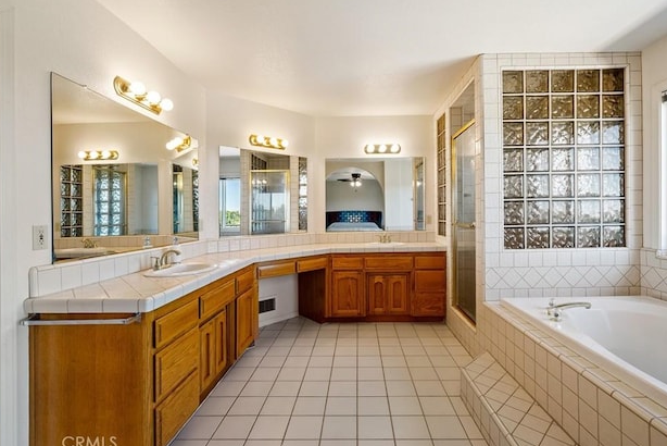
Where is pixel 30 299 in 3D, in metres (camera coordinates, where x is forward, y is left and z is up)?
(1.36, 1.30, -0.33)

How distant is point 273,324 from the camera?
342 centimetres

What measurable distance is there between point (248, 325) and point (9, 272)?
1584 mm

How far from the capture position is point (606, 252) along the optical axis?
240 cm

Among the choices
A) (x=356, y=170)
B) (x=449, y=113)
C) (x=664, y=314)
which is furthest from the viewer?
(x=356, y=170)

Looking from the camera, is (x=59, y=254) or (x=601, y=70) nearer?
(x=59, y=254)

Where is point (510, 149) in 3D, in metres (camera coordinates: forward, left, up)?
(2.40, -1.34, 0.56)

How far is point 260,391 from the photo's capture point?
7.04ft

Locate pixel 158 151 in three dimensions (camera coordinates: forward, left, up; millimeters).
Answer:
(2244, 1254, 509)

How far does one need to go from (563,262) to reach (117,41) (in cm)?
339

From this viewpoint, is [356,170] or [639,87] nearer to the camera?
[639,87]

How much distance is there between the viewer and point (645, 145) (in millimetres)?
2313

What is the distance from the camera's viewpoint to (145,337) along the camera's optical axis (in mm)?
1357

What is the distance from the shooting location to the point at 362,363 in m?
2.52

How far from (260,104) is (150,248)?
193 cm

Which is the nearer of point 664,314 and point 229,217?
point 664,314

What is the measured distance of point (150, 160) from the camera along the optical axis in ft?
7.13

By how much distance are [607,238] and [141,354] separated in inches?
123

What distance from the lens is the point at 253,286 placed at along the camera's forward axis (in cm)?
270

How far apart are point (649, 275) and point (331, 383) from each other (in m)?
2.42

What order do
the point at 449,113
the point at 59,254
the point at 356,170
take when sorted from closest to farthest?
the point at 59,254 → the point at 449,113 → the point at 356,170

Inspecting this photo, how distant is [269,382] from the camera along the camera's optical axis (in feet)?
7.41

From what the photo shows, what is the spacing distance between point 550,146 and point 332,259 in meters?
2.13
